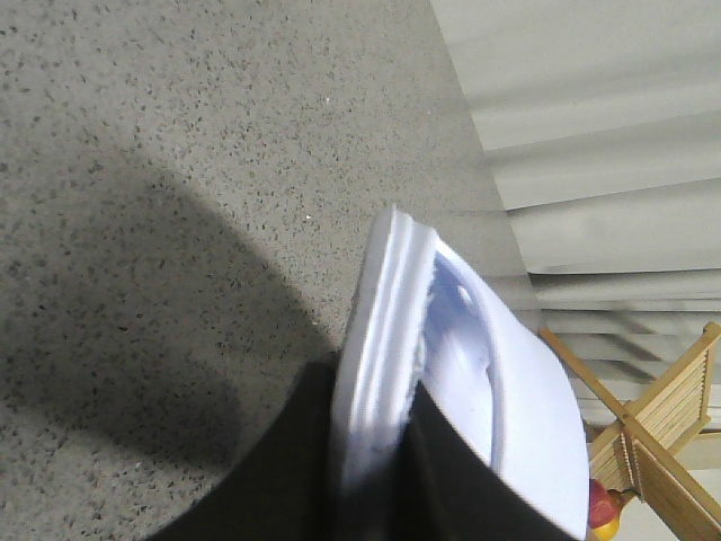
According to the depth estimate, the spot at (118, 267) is 20.6 cm from the camera.
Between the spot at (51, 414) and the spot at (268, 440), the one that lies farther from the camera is the spot at (51, 414).
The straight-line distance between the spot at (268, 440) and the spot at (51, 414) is 13.2 cm.
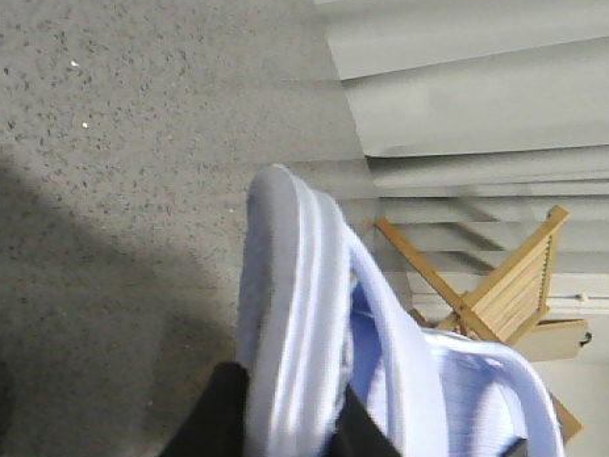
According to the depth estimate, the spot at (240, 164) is 48.1 cm from the camera.
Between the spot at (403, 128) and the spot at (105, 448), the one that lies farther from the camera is the spot at (403, 128).
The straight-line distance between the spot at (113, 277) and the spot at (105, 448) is 8.2 cm.
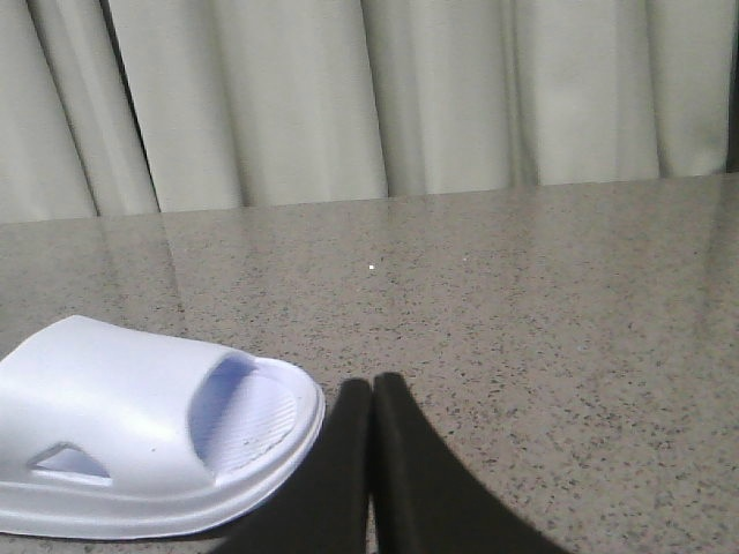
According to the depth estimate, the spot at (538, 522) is 20.5 cm from the camera.
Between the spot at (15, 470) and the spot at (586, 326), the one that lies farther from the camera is the spot at (586, 326).
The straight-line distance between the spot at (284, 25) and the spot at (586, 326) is 44.3 cm.
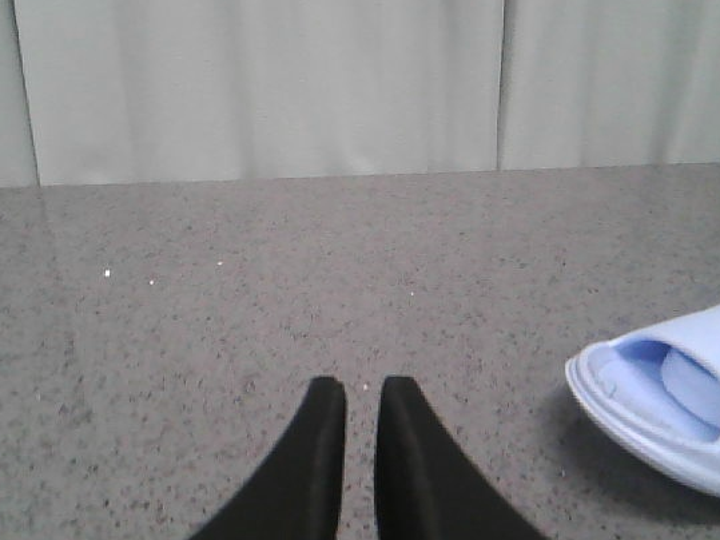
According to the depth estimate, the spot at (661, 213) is 56.7 cm from the camera.
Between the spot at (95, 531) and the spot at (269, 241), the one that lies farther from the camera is the spot at (269, 241).
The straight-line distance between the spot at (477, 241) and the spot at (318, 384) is 40.7 cm.
